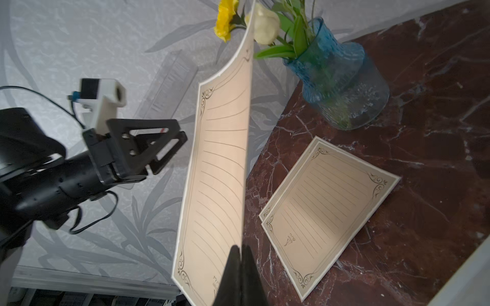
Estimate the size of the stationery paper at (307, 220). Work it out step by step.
Real size: about 25.6 cm
Edges: (279, 257), (357, 157)
Apparent size = sqrt((357 - 279)^2 + (257 - 157)^2) = 127 px
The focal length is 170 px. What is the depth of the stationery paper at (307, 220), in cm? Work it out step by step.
Depth = focal length * real size / apparent size = 170 * 25.6 / 127 = 34.3 cm
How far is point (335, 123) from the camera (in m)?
0.37
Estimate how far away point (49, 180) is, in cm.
20.5
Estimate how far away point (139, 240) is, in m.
0.60
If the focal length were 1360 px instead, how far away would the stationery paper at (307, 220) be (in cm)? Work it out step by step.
Depth = focal length * real size / apparent size = 1360 * 25.6 / 127 = 274.1 cm
